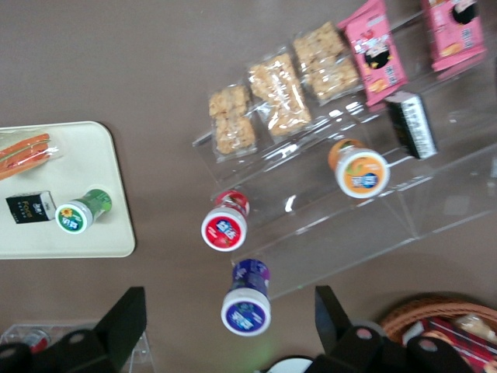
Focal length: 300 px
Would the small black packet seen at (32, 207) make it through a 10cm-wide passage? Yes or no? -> yes
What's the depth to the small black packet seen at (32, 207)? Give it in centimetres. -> 54.7
